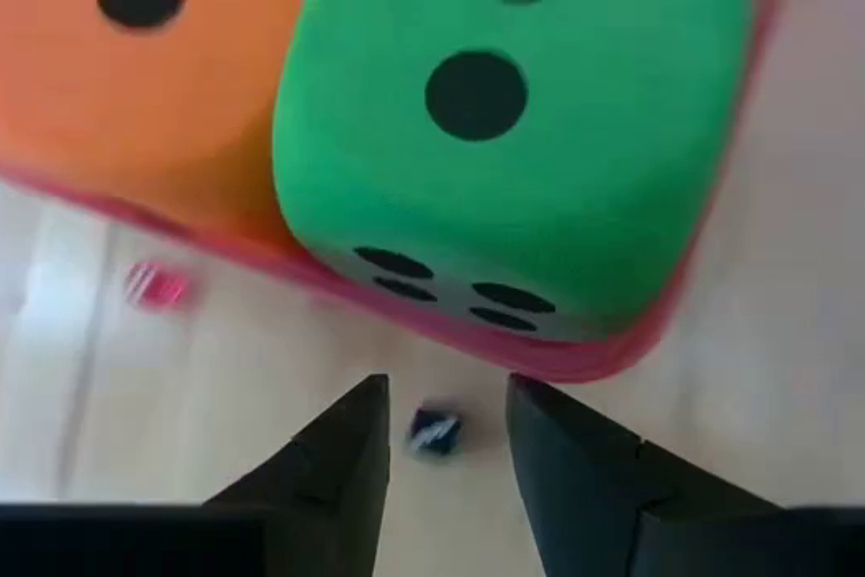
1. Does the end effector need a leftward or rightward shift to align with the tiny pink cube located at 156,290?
I'd say left.
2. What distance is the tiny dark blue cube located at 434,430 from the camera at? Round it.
16cm or so.
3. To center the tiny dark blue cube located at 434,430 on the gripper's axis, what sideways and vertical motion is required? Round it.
0cm to the left and 4cm down should do it.
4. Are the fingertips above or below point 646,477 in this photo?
In the photo, the fingertips are above point 646,477.
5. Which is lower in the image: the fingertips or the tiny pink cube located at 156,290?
In the image, the fingertips appear lower than the tiny pink cube located at 156,290.
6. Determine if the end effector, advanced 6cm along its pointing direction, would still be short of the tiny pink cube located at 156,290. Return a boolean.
true
